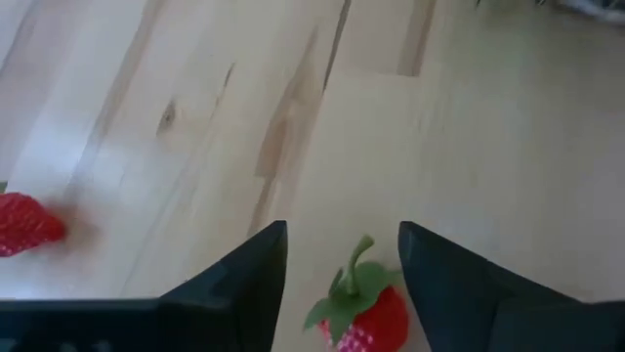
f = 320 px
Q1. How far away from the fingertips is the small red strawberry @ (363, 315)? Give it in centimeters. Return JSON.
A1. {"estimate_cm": 3.1}

